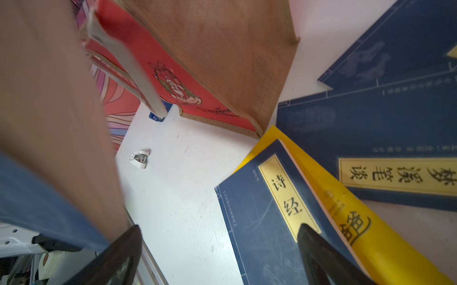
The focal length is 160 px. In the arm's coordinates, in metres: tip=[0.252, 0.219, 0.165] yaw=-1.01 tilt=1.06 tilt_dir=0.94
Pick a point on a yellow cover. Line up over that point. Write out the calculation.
Yellow cover: at (395, 259)
Going straight down, the gripper lands at: (281, 232)
Offset right in the picture ≈ 0.093 m
Offset up in the picture ≈ -0.018 m
Picture right, in the arm's axes = (cos(yaw), sin(yaw)) = (cos(-1.01), sin(-1.01)) = (0.532, -0.847)
Picture up, in the arm's axes = (-sin(yaw), cos(yaw)) = (0.847, 0.532)
Move = offset right × picture right + offset up × picture up = 0.093 × (0.532, -0.847) + (-0.018) × (0.847, 0.532) = (0.034, -0.088) m
Target = tip + move = (0.252, 0.219) + (0.034, -0.088) = (0.286, 0.131) m
Distance to move = √(0.034² + (-0.088)²) = 0.094 m
Lined up already (within 0.02 m)? 0.094 ≥ 0.02, so no
